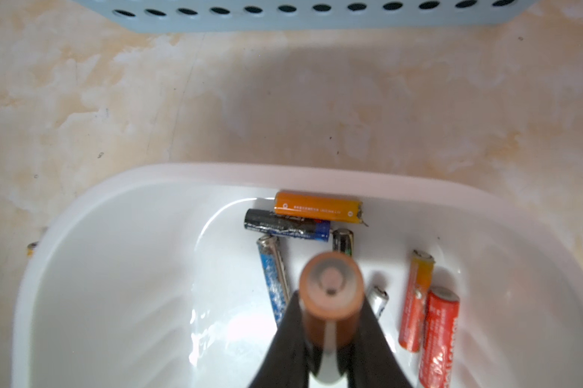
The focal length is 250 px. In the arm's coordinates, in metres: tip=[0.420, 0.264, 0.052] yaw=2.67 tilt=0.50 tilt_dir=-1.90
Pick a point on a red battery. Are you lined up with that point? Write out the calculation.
Red battery: at (444, 302)
Where the gripper would land: (327, 308)
Error right in the picture: about 0.054 m
Error up in the picture: about -0.009 m, ignoring height (the point only appears above the landing spot because of the viewpoint)
Picture right, in the arm's axes = (cos(yaw), sin(yaw)) = (cos(2.67), sin(2.67)) = (-0.891, 0.454)
Picture up, in the arm's axes = (-sin(yaw), cos(yaw)) = (-0.454, -0.891)
Move = error right * picture right + error up * picture up = 0.054 * (-0.891, 0.454) + (-0.009) * (-0.454, -0.891) = (-0.044, 0.033) m
Target = tip + move = (0.420, 0.264) + (-0.044, 0.033) = (0.376, 0.297) m
Distance to move = sqrt((-0.044)^2 + 0.033^2) = 0.055 m
Lined up (within 0.02 m)? 0.055 >= 0.02, so no
